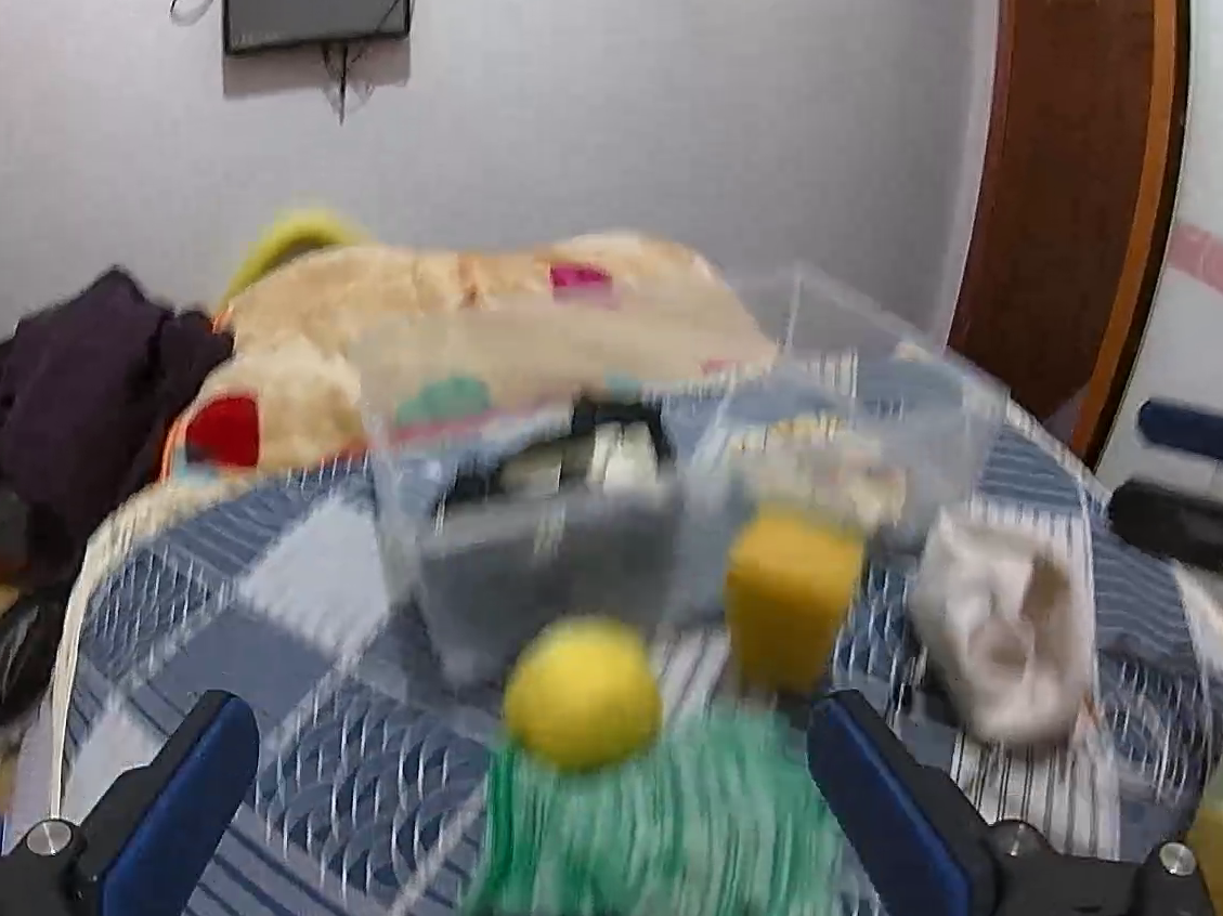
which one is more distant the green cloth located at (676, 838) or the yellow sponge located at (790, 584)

the yellow sponge

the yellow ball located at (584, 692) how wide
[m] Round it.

0.05 meters

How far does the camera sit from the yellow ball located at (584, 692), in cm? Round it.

18 centimeters

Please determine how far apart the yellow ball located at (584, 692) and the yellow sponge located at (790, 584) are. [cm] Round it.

7 centimeters

